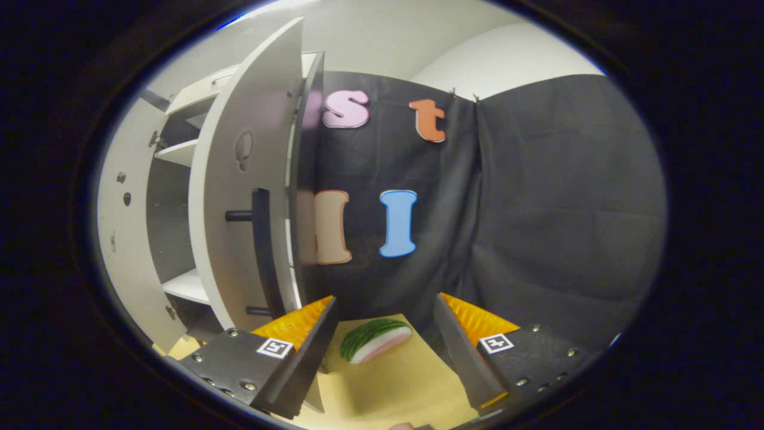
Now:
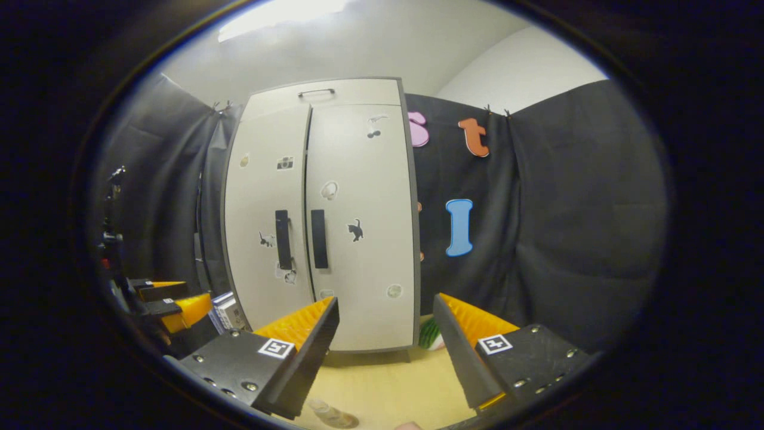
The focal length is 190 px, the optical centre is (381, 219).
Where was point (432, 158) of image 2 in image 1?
[368, 141]
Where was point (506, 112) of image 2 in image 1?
[475, 97]
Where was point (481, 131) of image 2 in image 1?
[438, 114]
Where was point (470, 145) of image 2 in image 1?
[420, 128]
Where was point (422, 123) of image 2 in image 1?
[364, 102]
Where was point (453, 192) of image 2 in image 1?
[393, 182]
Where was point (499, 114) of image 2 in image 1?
[466, 98]
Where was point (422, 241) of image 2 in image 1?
[349, 238]
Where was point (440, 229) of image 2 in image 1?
[373, 224]
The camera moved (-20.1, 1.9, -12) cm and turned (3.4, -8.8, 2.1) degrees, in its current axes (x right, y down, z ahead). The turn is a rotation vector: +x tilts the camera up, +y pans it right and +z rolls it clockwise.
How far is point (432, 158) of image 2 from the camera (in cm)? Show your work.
Match in image 1: (368, 141)
Lens distortion: too large to triangulate
Estimated depth ~ 86.6 cm
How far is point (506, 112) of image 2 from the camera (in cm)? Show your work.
Match in image 1: (475, 97)
Lens distortion: too large to triangulate
Estimated depth ~ 93.9 cm
